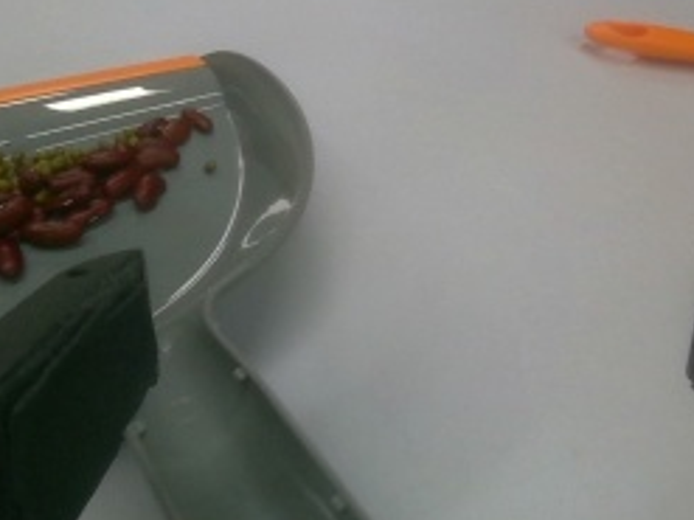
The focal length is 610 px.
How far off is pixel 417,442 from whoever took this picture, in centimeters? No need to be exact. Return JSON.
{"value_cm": 17}

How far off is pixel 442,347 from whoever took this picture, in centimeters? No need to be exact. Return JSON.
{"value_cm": 19}

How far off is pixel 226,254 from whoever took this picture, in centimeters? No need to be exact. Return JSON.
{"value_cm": 20}

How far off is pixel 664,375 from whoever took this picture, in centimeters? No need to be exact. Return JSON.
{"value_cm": 20}

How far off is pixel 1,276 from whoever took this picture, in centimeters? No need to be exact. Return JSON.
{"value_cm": 18}

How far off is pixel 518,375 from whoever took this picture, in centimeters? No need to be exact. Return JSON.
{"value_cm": 19}

